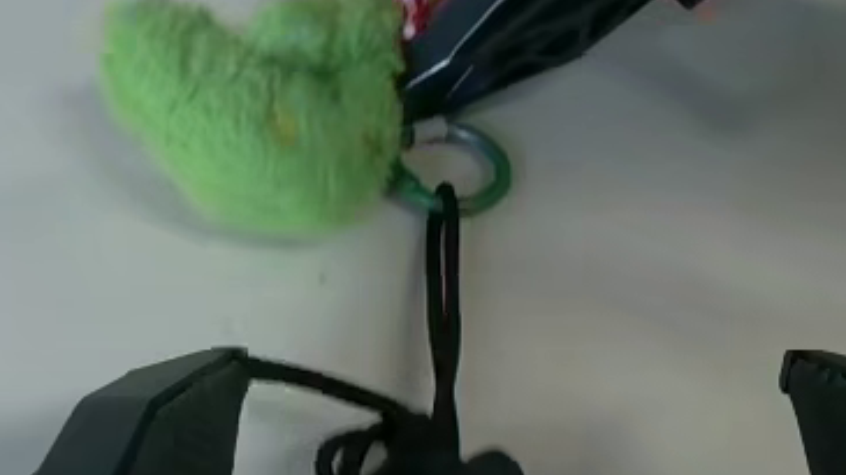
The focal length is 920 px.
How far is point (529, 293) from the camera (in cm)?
15.5
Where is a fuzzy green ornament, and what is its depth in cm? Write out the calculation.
Location: (272, 117)
Opposite edges: (114, 112), (402, 112)
Apparent size = 402 - 114 = 288 px
Real size ≈ 4.4 cm
Distance from the camera = focal length * real size / apparent size = 920 * 4.4 / 288 = 14.1 cm
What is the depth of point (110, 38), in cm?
13.4
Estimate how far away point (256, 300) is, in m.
0.145
